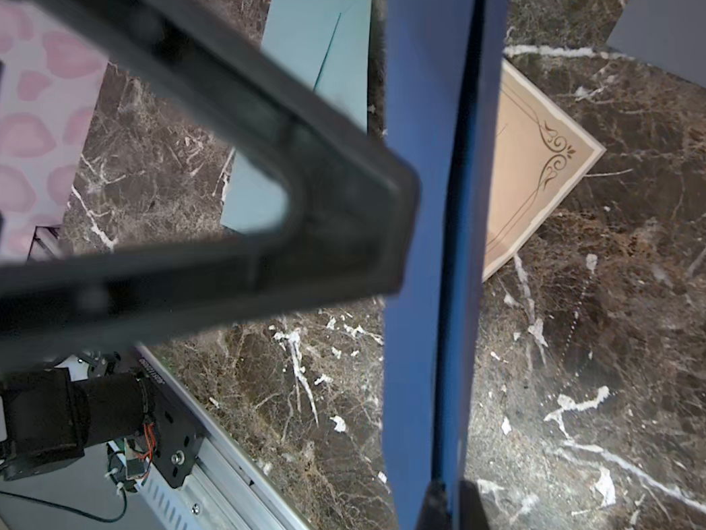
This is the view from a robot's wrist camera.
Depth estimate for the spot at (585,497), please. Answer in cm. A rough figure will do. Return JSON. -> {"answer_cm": 27}
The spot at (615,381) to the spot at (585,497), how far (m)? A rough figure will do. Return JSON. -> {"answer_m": 0.07}
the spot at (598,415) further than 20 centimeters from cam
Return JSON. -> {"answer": true}
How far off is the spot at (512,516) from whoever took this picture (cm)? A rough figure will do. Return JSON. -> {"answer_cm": 30}
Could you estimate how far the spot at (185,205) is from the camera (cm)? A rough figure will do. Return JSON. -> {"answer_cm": 54}
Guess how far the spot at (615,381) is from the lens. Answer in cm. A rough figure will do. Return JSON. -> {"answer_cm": 26}
